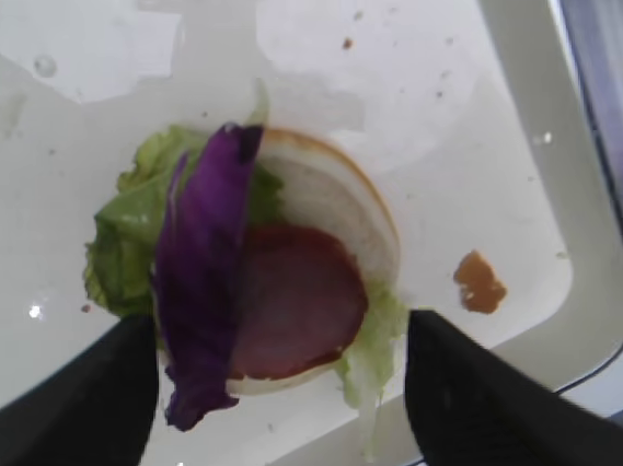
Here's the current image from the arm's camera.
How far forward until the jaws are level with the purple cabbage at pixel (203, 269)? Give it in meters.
About 0.022 m
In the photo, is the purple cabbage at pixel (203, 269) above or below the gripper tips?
Above
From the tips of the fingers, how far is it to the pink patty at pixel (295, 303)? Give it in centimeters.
About 3.3 cm
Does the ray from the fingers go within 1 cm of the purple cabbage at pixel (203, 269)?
No
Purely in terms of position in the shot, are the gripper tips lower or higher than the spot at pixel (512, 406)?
Higher
